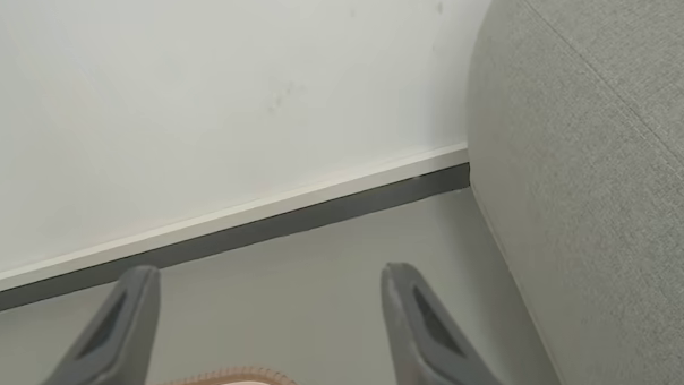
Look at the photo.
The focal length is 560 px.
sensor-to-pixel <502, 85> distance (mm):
470
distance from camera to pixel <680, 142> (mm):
304
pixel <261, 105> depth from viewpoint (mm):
683
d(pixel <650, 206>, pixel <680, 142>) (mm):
36
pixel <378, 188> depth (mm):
772
